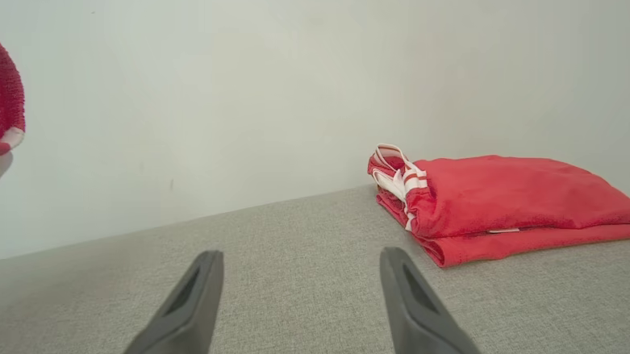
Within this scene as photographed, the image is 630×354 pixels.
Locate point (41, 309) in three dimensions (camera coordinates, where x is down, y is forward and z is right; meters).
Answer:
(0.107, 0.304, -0.225)

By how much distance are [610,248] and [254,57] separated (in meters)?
0.471

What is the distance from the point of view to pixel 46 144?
0.575 m

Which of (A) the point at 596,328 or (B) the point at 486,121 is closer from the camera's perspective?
(A) the point at 596,328

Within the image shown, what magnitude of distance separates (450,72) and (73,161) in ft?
1.854

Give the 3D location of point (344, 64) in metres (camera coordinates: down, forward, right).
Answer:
(-0.154, 0.593, 0.041)

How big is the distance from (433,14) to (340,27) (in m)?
0.130

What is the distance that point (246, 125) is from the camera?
60.0cm

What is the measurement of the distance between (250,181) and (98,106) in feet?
0.760

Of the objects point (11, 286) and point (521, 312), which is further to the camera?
point (11, 286)

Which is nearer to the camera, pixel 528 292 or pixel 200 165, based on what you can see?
pixel 528 292

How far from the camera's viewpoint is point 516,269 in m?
0.276

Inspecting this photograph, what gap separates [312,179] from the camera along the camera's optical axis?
0.632 m

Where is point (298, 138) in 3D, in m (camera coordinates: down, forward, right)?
(-0.056, 0.613, -0.026)

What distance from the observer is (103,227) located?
61.5 cm

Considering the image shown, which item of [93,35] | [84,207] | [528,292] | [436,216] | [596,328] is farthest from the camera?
[84,207]

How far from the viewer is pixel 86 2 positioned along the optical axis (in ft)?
1.761

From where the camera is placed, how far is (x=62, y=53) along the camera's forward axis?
54.8 cm

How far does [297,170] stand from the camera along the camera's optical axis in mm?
626

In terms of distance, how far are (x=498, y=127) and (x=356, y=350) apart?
1.726ft

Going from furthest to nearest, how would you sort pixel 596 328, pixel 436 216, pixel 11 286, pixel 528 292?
pixel 11 286 → pixel 436 216 → pixel 528 292 → pixel 596 328

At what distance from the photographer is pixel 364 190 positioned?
0.476 m

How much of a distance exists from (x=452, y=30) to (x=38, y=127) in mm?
597
